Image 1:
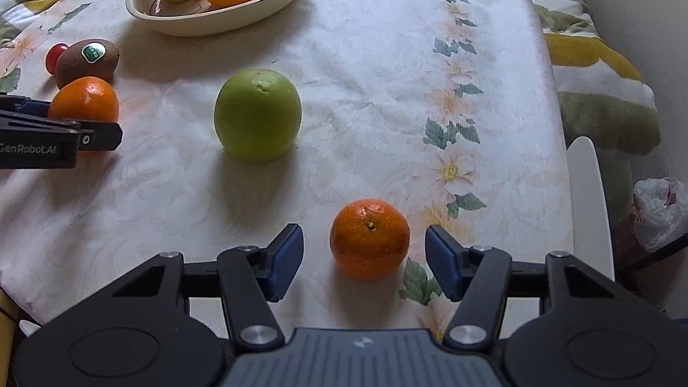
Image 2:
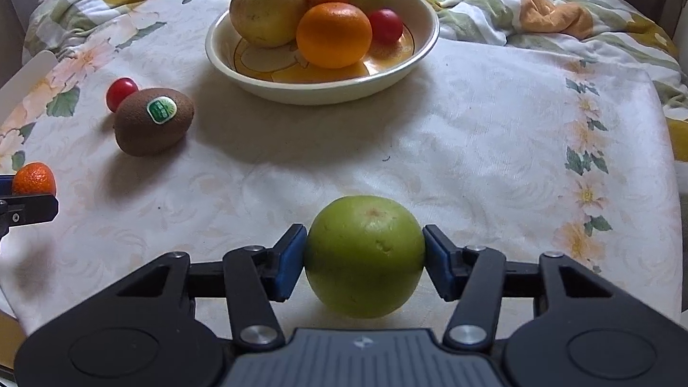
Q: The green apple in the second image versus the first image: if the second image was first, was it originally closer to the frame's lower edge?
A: Yes
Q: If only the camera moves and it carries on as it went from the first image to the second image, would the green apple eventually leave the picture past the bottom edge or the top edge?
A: The bottom edge
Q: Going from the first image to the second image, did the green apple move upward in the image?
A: No
